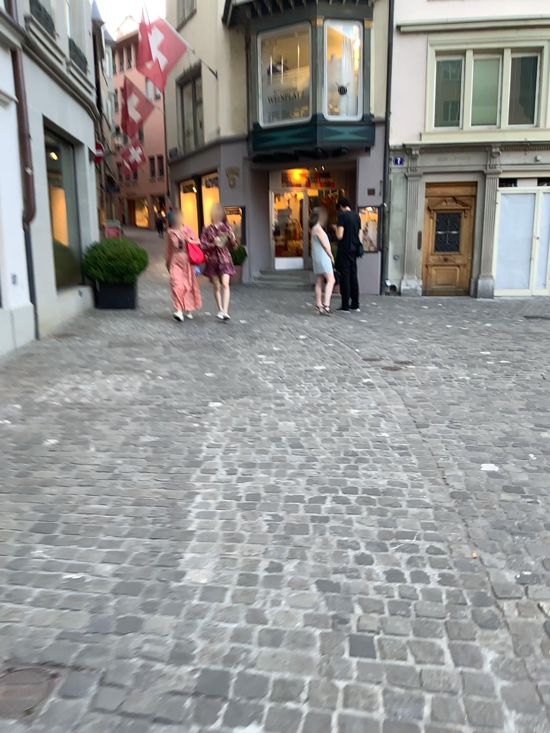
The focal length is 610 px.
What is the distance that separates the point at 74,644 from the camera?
1.89 metres

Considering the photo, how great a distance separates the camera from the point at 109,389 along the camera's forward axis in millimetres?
4980

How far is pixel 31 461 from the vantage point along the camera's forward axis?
338cm

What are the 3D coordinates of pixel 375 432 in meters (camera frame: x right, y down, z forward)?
(0.66, 0.48, 3.96)

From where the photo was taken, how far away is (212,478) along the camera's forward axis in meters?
3.20

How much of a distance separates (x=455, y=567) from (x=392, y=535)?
1.05 feet

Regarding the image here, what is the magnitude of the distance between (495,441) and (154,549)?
2268 millimetres

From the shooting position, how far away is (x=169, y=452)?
357 centimetres

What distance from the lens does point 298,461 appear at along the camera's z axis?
3447 mm

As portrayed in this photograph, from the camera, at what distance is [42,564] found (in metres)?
2.34

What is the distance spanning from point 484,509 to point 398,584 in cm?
80

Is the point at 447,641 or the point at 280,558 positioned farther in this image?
the point at 280,558

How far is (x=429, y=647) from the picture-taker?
6.21ft

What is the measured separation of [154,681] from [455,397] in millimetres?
3538

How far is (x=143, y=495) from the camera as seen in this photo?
2.97 m

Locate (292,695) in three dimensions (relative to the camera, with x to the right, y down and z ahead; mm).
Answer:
(51, 939, 1689)

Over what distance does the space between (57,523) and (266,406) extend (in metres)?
2.11

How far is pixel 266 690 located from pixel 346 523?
107 cm

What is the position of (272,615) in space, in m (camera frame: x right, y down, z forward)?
(-0.01, 0.86, 2.04)
